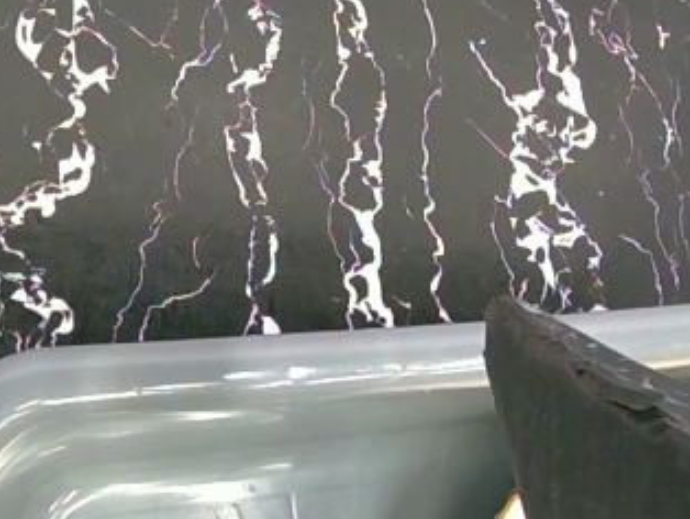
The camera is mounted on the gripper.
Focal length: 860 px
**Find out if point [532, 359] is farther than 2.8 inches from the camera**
Yes.

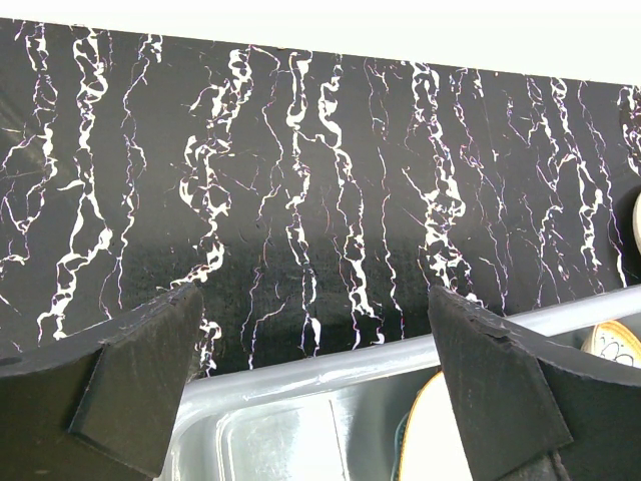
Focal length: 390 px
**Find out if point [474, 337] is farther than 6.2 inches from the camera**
No.

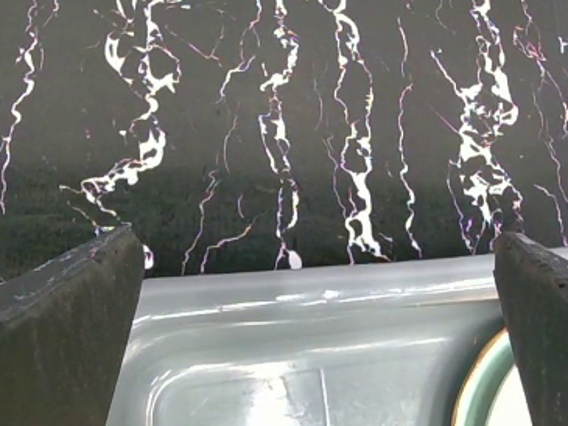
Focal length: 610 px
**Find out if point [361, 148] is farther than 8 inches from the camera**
Yes.

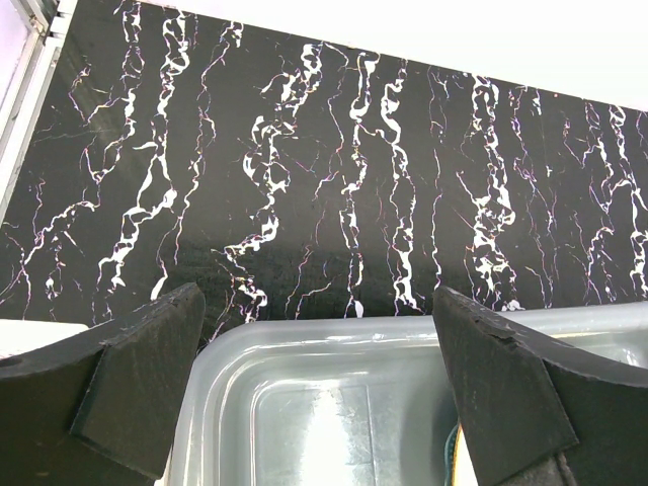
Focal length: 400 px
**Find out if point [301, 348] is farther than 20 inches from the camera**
No.

